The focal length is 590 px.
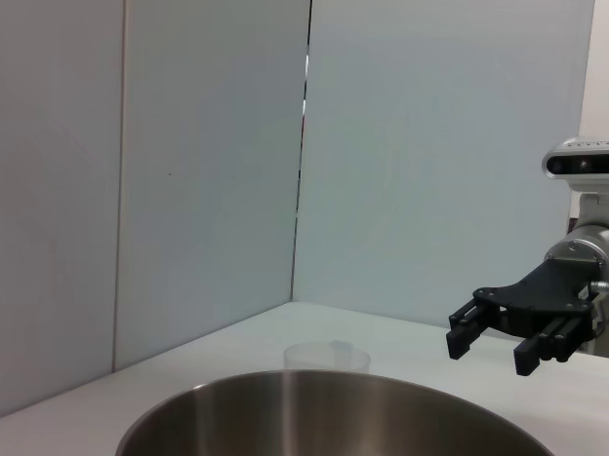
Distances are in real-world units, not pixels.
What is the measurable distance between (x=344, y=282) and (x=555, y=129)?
0.364 metres

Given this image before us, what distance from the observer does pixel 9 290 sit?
48.8cm

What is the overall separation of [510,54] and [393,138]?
18.7 cm

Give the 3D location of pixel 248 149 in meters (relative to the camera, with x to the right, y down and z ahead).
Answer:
(-0.074, -0.104, 0.784)

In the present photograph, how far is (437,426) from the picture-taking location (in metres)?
0.369

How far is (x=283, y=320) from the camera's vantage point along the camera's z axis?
84.2 cm

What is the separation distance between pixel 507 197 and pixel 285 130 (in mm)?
322

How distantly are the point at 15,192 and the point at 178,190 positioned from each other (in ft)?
0.668

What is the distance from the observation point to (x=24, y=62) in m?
0.475

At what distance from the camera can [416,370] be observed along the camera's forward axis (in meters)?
0.671

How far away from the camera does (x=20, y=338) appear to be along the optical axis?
504 millimetres

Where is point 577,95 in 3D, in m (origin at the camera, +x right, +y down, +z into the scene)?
(0.344, -0.169, 0.762)

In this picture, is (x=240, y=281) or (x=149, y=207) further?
(x=240, y=281)

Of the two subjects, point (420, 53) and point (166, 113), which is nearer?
point (166, 113)

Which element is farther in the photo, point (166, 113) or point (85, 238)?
point (166, 113)

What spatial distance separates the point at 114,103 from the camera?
1.854 feet

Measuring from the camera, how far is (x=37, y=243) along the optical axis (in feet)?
1.661
